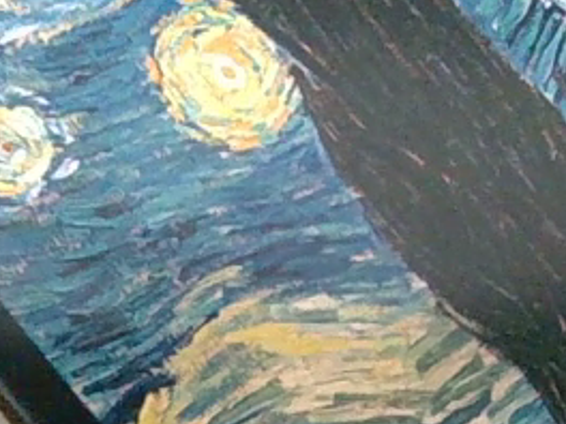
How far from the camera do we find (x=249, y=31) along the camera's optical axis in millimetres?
87

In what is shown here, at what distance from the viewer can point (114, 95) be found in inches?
3.24

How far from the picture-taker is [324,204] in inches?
3.32

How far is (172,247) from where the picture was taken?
0.263ft

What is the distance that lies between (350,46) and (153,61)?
0.02 metres

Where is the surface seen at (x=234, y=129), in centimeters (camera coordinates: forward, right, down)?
(8.4, -0.5, -0.8)

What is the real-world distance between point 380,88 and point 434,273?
0.02 meters

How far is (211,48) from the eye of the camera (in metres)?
0.09

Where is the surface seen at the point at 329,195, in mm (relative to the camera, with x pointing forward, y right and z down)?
(85, 5, -2)

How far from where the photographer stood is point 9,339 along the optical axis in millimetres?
76

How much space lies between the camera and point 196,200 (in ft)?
0.27

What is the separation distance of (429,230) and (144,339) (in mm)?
31

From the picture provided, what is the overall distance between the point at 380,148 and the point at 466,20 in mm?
19

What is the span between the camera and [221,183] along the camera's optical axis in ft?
0.27

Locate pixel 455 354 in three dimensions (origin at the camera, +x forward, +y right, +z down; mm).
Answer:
(84, 18, 15)

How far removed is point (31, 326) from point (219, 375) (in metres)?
0.02

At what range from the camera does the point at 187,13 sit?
0.09m
